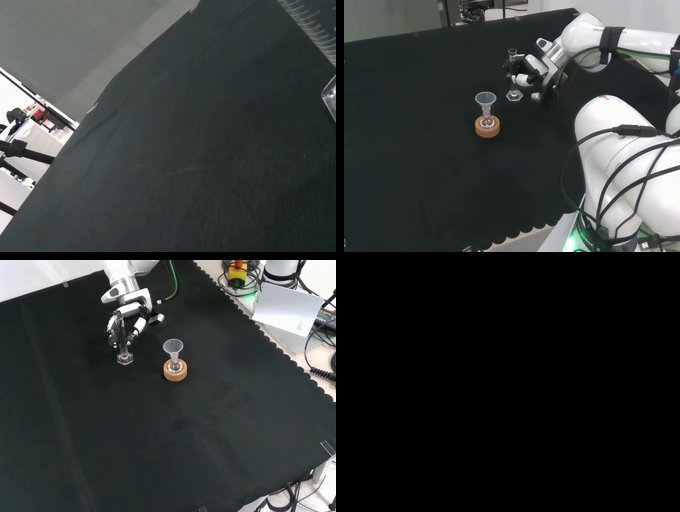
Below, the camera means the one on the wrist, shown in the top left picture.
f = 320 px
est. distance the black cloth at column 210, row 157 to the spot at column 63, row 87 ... 1.859 metres
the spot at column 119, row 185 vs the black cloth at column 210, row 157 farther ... the spot at column 119, row 185
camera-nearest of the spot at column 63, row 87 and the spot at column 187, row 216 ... the spot at column 187, row 216
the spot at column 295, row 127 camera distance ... 0.188 metres
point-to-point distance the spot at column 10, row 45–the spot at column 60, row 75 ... 0.305 metres
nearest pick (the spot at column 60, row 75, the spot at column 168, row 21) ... the spot at column 168, row 21
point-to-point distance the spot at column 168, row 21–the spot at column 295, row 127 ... 1.498 metres
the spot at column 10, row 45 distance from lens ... 1.799 metres
